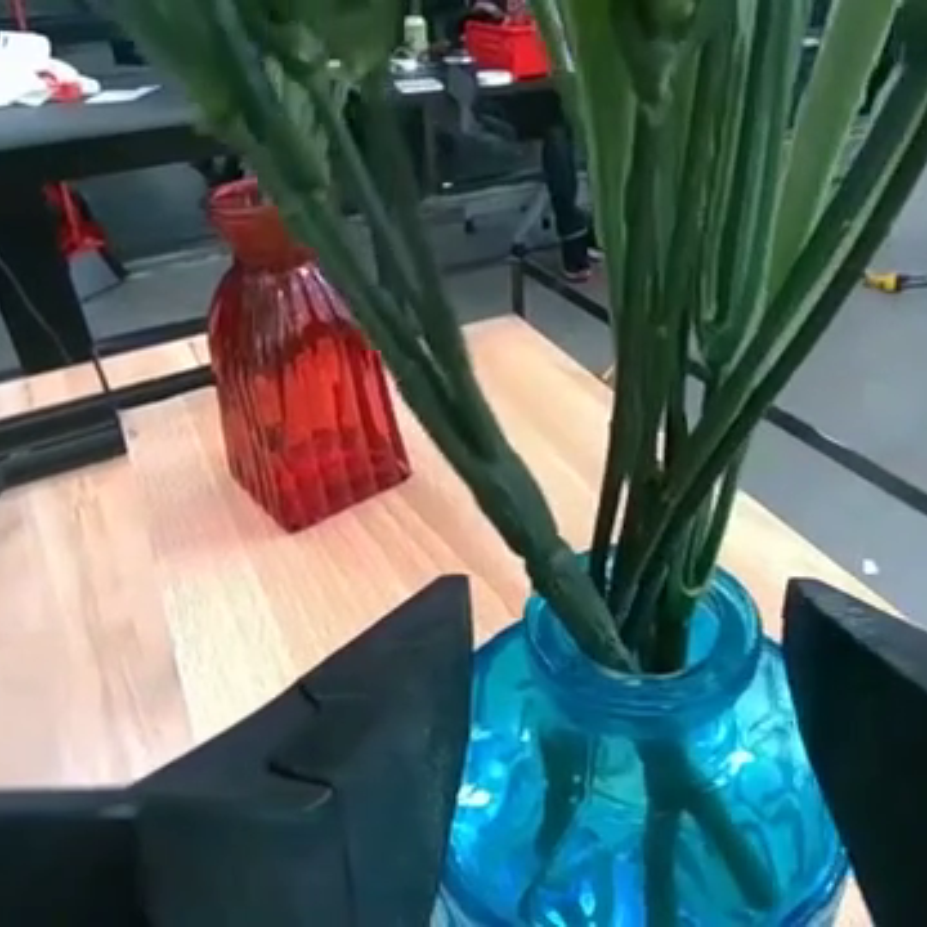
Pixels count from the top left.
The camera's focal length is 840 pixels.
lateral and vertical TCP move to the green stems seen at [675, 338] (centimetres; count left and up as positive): 0.0, 3.9
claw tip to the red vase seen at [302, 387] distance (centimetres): 20.3
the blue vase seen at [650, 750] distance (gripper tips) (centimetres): 1.9
